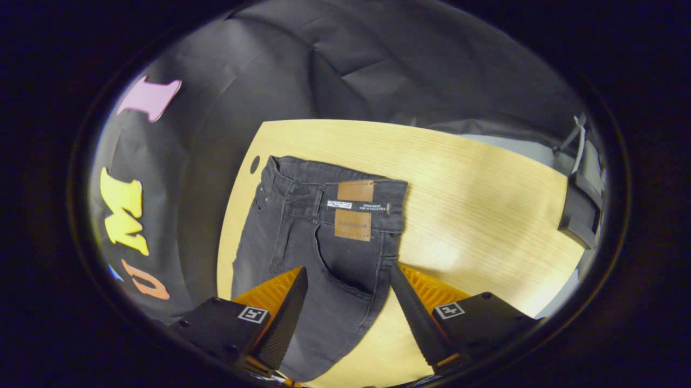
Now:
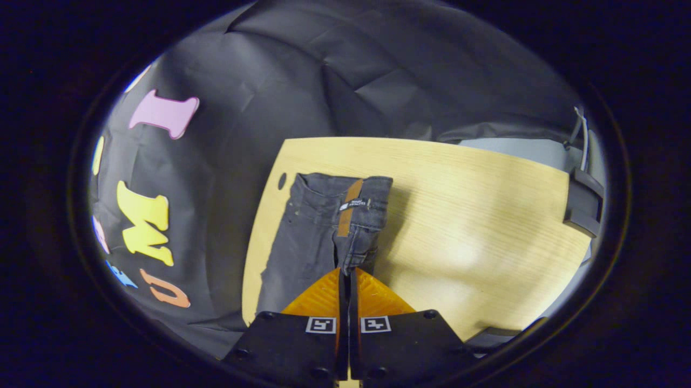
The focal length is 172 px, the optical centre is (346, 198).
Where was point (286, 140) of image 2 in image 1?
[264, 122]
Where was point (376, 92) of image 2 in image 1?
[364, 80]
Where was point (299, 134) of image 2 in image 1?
[277, 117]
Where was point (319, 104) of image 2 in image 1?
[302, 88]
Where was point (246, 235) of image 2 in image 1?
[219, 222]
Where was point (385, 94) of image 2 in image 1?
[372, 82]
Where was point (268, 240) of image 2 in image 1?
[238, 227]
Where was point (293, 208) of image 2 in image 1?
[264, 194]
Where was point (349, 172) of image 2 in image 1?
[323, 157]
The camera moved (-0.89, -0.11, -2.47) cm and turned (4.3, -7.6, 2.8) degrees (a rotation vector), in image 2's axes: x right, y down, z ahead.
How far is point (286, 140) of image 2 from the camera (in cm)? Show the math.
Match in image 1: (264, 122)
Lens distortion: too large to triangulate
Depth by eye ≈ 58.3 cm
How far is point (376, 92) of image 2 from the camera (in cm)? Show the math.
Match in image 1: (364, 80)
Lens distortion: too large to triangulate
Depth by eye ≈ 66.7 cm
